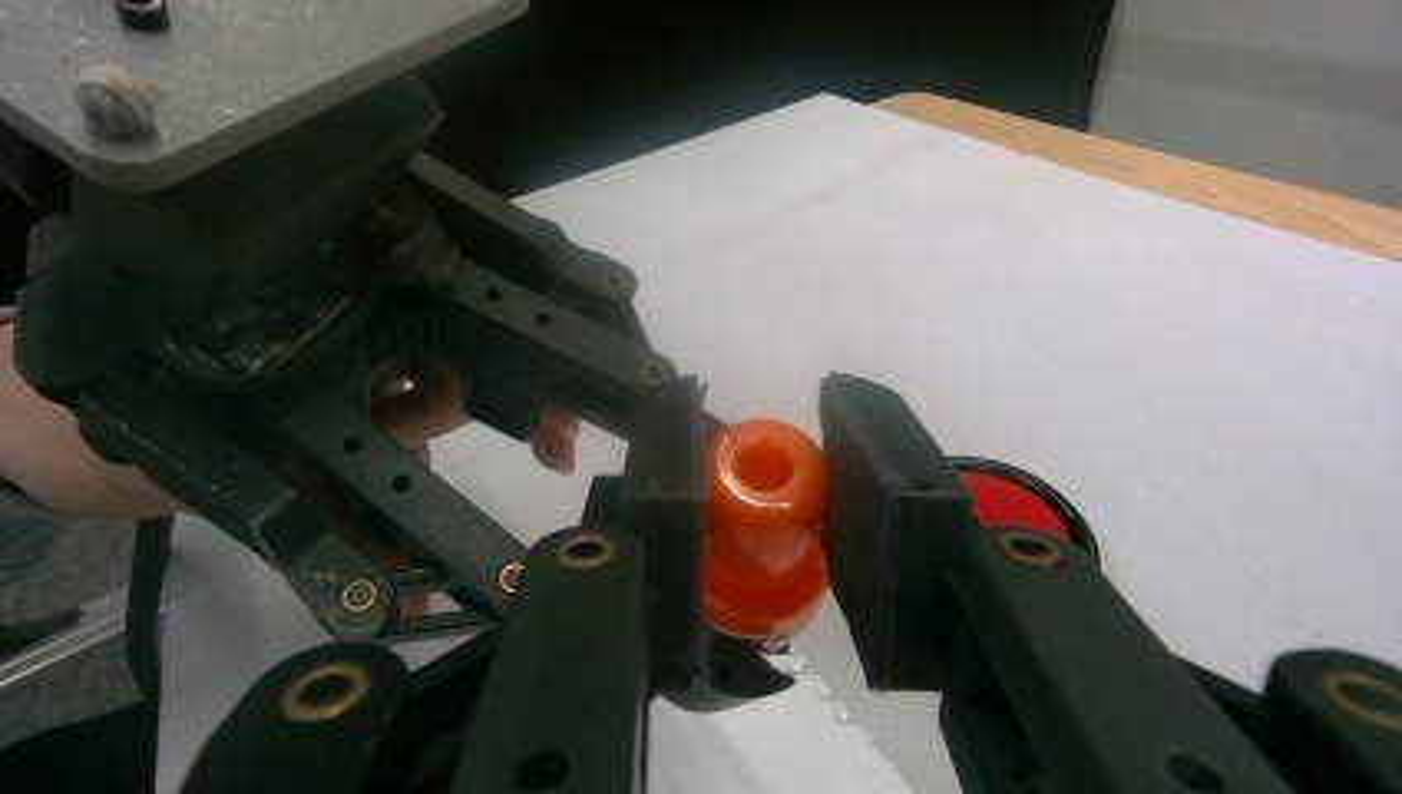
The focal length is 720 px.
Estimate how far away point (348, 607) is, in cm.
10.2
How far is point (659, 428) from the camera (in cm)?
9.1
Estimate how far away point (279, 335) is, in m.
0.109
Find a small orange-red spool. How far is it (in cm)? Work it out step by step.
Pixel: (765, 468)
Edge pixels: (763, 646), (770, 421)
Apparent size = √((770 - 763)² + (646 - 421)²) = 225 px
Actual size ≈ 3.1 cm
Distance from the camera = focal length · actual size / apparent size = 720 · 3.1 / 225 = 9.9 cm
